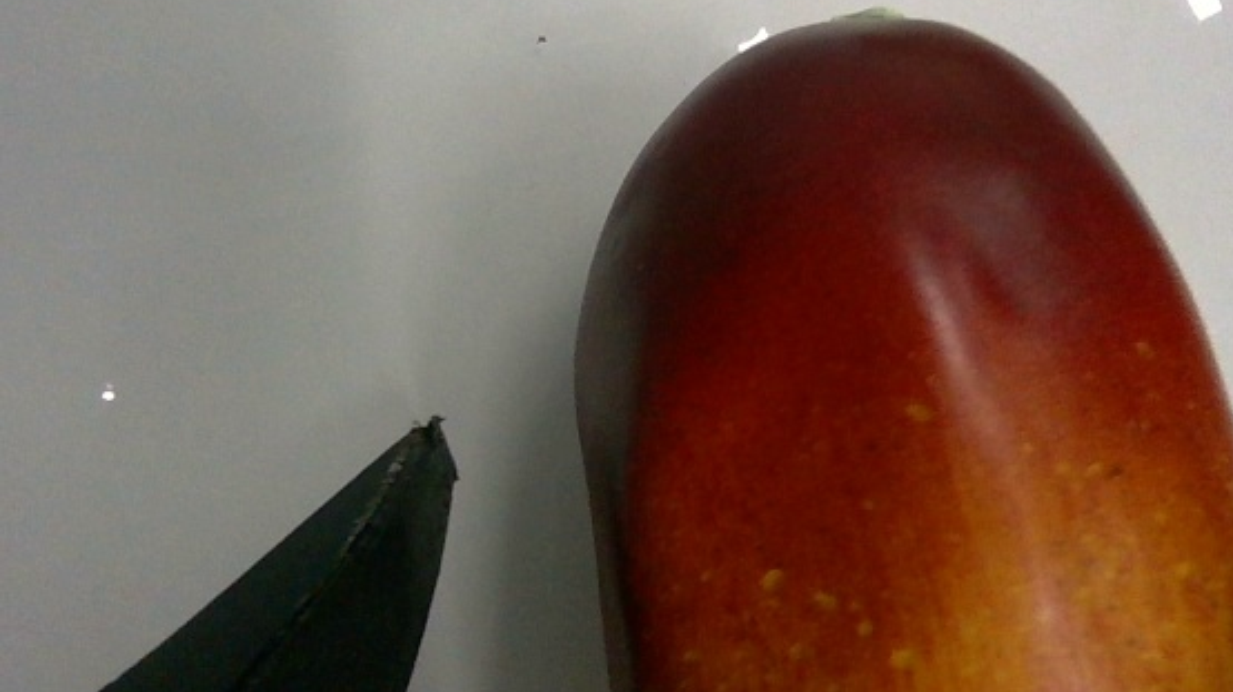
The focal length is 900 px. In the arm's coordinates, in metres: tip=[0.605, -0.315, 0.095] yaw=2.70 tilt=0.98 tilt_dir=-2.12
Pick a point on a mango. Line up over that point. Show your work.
Mango: at (935, 437)
Going straight down, the gripper lands at: (810, 436)
Gap right in the image ≈ 0.000 m
Gap up in the image ≈ -0.008 m
Image right, in the arm's axes = (cos(yaw), sin(yaw)) = (cos(2.70), sin(2.70)) = (-0.904, 0.427)
Image up, in the arm's axes = (-sin(yaw), cos(yaw)) = (-0.427, -0.904)
Move = gap right × image right + gap up × image up = 0.000 × (-0.904, 0.427) + (-0.008) × (-0.427, -0.904) = (0.003, 0.007) m
Goal = tip + move = (0.605, -0.315) + (0.003, 0.007) = (0.608, -0.308) m
Length of the move = √(0.003² + 0.007²) = 0.008 m
Lined up before moving (within 0.02 m)? 0.008 < 0.02, so yes
